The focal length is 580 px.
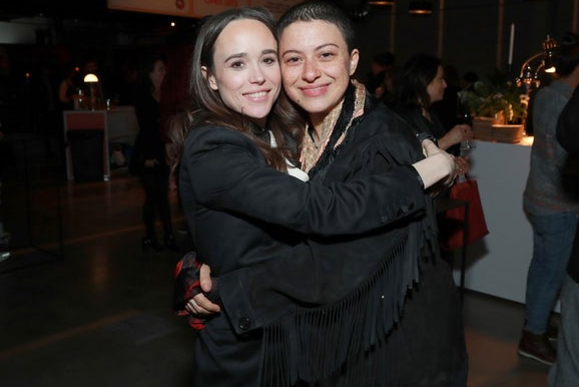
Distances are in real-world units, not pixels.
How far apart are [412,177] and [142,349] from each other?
2.54 metres

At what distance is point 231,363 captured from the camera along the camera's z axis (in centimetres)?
143

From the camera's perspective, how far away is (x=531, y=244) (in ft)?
12.0

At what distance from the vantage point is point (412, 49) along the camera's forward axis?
42.1 ft

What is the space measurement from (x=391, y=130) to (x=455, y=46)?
38.0 ft

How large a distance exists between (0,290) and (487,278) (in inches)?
137

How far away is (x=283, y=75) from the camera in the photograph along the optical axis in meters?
1.50

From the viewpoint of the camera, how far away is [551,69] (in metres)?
3.90

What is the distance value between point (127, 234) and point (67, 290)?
4.95ft

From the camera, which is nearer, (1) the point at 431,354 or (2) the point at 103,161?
(1) the point at 431,354

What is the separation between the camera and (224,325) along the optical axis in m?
1.43

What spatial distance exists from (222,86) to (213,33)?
13 cm

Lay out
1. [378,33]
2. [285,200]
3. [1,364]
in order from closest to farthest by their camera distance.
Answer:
[285,200] < [1,364] < [378,33]

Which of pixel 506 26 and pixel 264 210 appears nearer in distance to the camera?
pixel 264 210

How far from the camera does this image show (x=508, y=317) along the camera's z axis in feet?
12.0

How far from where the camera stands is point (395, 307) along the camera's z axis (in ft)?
4.17

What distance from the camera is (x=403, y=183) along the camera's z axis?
4.02ft

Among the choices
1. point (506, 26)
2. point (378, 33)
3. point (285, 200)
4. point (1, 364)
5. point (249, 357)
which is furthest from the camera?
point (378, 33)

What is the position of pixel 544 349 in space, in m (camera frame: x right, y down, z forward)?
(1.38, 0.84, 3.10)

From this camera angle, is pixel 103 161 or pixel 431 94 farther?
pixel 103 161

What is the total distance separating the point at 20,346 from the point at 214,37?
8.88 ft

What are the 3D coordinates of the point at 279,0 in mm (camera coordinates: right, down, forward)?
(-134, -2722, 8231)

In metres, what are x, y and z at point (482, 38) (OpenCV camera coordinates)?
(3.87, -3.11, 11.65)
